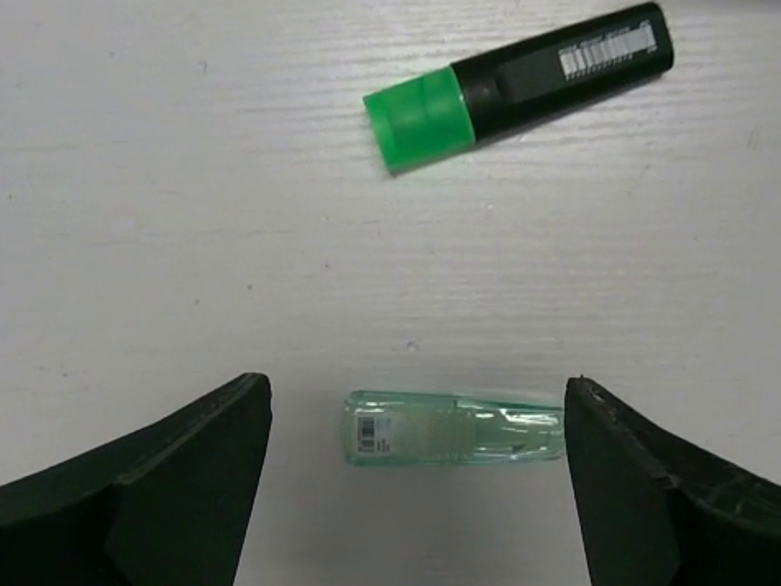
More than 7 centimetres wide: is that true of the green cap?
No.
